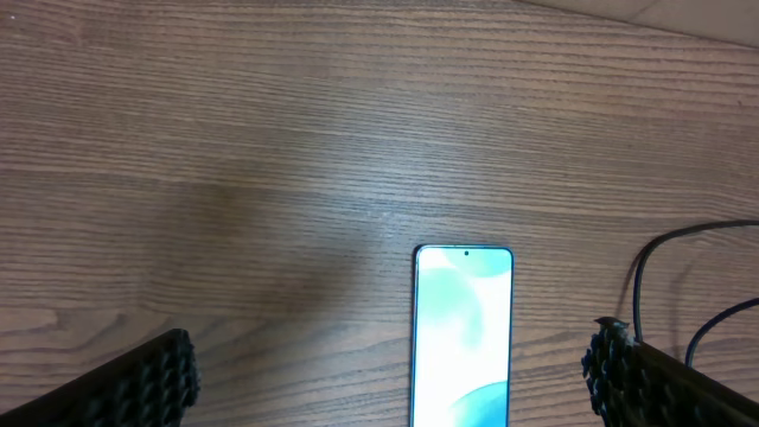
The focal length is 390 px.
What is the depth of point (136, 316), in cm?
25.2
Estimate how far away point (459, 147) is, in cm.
28.9
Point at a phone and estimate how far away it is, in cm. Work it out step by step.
Pixel: (463, 273)
Edges: (412, 335), (510, 337)
Size in the image = sqrt((510 - 412)**2 + (337 - 335)**2) = 98 px
Real size ~ 7.5 cm
Depth = focal length * real size / size in the image = 390 * 7.5 / 98 = 29.8 cm
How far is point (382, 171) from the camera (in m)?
0.279
